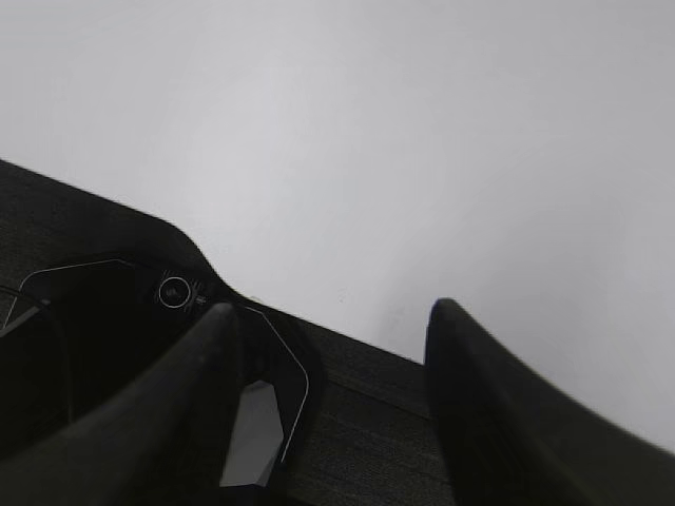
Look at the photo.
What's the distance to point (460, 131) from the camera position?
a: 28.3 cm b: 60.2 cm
a
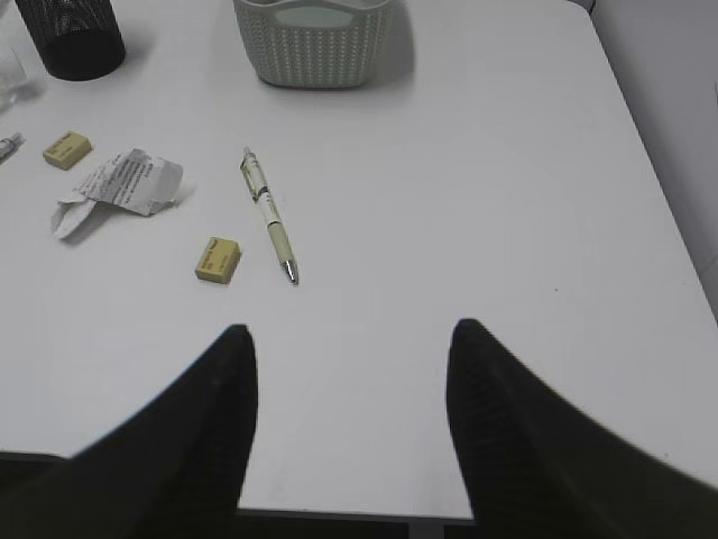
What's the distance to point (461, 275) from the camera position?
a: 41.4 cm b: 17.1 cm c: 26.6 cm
a
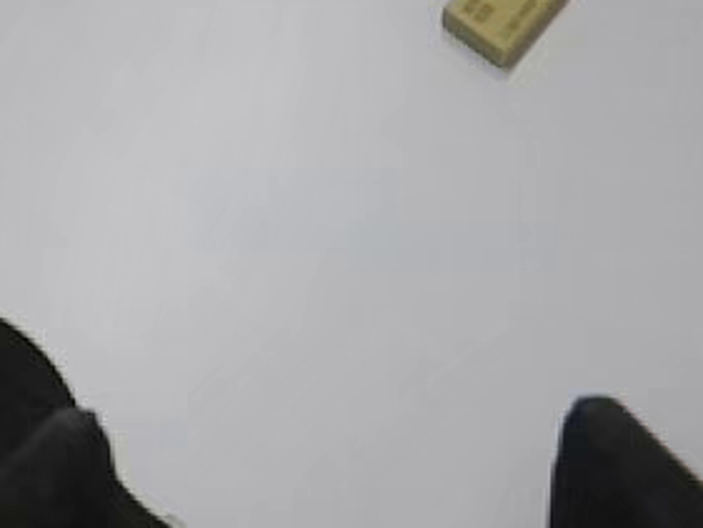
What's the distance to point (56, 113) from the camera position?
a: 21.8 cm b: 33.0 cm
b
